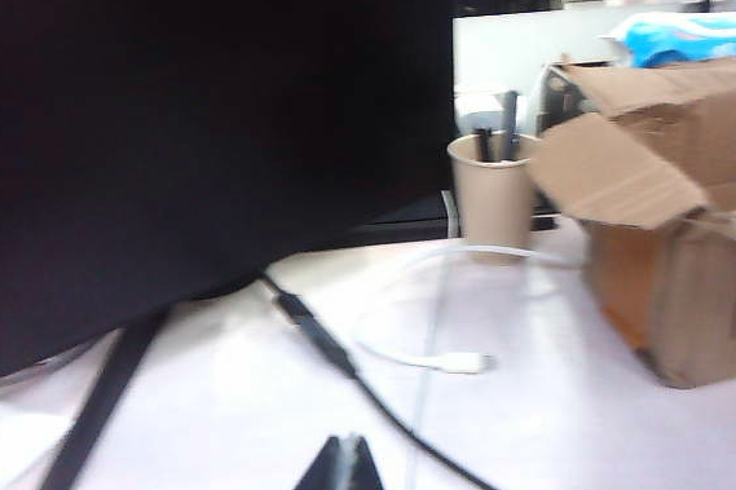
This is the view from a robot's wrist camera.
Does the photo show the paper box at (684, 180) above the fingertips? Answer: yes
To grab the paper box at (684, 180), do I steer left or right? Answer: right
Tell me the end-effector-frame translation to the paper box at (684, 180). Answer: 13.9 centimetres to the right / 3.9 centimetres down / 19.0 centimetres forward
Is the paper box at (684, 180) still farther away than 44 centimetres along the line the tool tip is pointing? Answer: no
